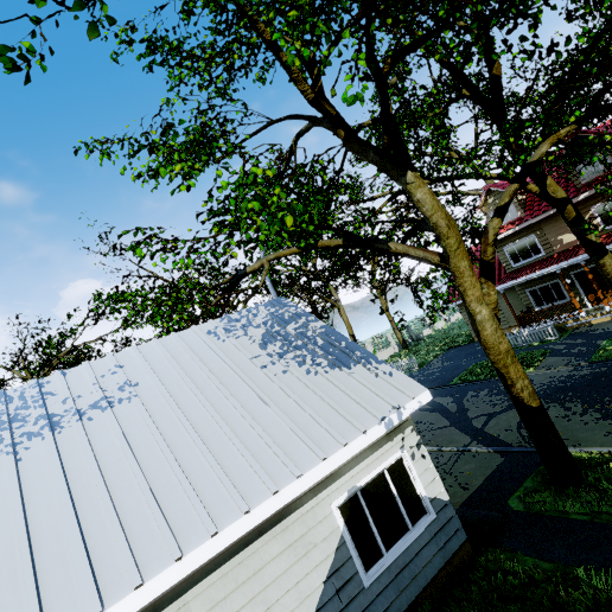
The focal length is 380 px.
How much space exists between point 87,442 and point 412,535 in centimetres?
594

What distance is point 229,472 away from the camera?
588 centimetres

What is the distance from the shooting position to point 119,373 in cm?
760

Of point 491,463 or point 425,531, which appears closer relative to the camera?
point 425,531

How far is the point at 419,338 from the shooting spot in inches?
1715

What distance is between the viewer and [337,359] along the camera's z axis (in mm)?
8511

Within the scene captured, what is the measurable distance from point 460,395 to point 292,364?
524 inches

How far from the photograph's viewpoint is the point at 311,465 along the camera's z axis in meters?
6.10

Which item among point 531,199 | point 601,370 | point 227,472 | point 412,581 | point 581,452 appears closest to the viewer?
point 227,472

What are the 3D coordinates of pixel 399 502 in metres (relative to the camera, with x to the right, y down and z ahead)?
(1.70, 3.65, 7.29)

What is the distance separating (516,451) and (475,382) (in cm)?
895

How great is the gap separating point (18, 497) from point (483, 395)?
55.9 feet

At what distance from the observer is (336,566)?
6.27 metres

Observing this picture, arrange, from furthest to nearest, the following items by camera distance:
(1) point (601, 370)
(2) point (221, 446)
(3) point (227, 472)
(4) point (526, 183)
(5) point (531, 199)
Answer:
(5) point (531, 199), (4) point (526, 183), (1) point (601, 370), (2) point (221, 446), (3) point (227, 472)

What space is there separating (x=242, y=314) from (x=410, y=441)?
4989 mm

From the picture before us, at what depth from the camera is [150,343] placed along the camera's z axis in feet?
28.3

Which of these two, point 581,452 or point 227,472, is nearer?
point 227,472

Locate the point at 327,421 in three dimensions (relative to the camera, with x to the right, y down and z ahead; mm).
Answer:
(366, 2075, 6919)

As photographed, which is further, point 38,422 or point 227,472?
point 38,422

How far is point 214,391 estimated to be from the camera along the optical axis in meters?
7.38

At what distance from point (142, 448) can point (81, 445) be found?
3.36ft

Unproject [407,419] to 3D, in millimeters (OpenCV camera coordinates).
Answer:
(2041, 2315, 7982)

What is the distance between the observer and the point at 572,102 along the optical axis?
9.97 metres
